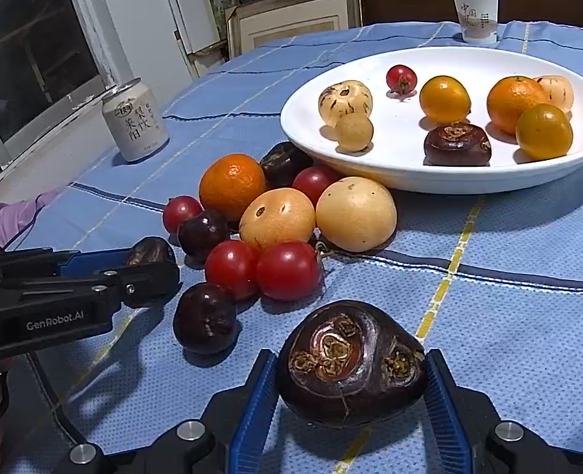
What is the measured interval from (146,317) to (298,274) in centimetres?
10.1

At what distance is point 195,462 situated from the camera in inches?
2.68

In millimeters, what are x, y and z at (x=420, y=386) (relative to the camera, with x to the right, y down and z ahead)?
(37, 44, 101)

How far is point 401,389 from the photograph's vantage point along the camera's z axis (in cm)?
9.9

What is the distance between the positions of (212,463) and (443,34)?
2.161 feet

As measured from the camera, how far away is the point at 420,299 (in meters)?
0.16

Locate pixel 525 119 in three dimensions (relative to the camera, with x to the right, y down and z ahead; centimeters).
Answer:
(13.9, -7.6, 19.2)

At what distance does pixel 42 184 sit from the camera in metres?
1.14

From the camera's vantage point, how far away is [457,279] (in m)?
0.16

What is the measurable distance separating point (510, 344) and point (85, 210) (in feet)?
1.32

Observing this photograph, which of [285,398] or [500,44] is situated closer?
[285,398]

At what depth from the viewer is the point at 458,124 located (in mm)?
215

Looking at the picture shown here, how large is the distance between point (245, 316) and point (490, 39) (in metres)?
0.53

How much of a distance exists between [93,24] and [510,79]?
1.53m

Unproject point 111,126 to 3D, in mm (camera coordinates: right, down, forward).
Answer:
(-215, -131, 399)

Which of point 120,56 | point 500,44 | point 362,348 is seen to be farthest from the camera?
point 120,56

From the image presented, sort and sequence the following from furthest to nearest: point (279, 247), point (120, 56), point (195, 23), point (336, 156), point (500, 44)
point (195, 23)
point (120, 56)
point (500, 44)
point (336, 156)
point (279, 247)

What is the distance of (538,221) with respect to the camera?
17.4 centimetres

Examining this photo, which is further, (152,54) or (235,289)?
(152,54)

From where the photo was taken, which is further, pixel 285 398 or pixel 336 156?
pixel 336 156

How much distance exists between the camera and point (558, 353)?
0.12m

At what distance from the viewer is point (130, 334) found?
0.20 meters

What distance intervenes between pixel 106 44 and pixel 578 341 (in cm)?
164.6
